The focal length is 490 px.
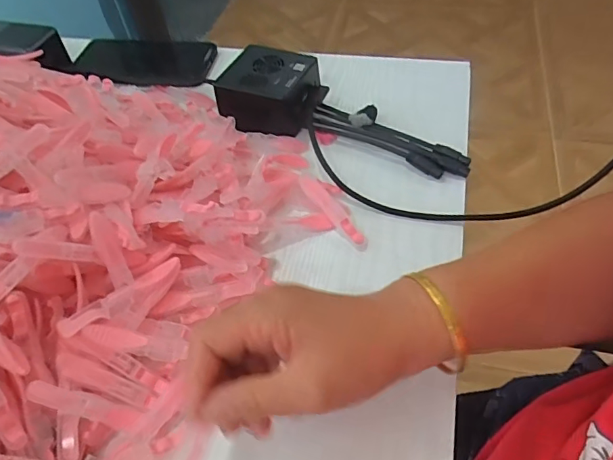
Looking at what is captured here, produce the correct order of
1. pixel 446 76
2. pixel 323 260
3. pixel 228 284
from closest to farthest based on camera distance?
pixel 228 284, pixel 323 260, pixel 446 76

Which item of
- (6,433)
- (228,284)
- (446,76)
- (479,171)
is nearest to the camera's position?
(6,433)

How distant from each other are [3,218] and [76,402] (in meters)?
0.12

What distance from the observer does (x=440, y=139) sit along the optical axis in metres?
0.59

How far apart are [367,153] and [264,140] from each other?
0.308ft

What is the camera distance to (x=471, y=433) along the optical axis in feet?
1.42

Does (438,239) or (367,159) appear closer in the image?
(438,239)

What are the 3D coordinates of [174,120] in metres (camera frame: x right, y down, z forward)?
(-0.125, -0.104, 0.463)

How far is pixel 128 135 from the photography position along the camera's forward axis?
37.5 centimetres

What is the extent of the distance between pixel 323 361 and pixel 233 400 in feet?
0.16

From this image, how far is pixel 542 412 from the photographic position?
1.107ft

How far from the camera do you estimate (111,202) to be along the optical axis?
0.33 meters

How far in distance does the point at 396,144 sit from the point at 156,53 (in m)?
0.32

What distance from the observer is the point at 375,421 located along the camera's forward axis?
0.28m

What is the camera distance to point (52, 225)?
30.8 centimetres

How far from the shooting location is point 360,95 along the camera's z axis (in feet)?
1.91

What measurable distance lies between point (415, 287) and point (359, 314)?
4.3 cm

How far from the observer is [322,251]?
37.4cm

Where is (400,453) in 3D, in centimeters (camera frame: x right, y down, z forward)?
(5.3, 12.6, 27.5)

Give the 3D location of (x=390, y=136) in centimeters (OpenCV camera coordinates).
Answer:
(7.5, -8.3, 43.3)

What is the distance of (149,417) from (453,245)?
0.783 feet

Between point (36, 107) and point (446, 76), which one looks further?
point (446, 76)

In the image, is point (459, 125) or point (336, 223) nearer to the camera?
point (336, 223)
